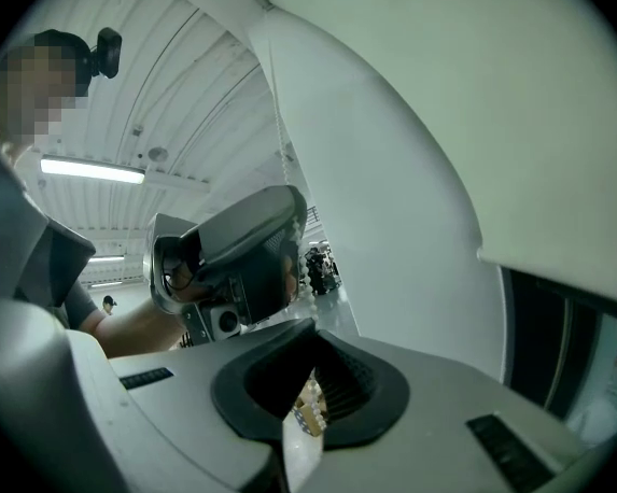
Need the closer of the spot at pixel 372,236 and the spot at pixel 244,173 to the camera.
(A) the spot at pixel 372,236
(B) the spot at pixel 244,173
(A) the spot at pixel 372,236
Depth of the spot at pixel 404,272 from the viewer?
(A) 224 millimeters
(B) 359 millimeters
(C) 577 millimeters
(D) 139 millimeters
(A) 224 millimeters
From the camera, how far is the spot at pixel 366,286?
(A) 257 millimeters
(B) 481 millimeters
(A) 257 millimeters
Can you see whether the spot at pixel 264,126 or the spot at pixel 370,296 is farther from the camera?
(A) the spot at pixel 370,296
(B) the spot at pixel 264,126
(B) the spot at pixel 264,126
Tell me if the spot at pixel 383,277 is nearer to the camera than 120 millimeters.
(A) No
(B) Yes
(A) No
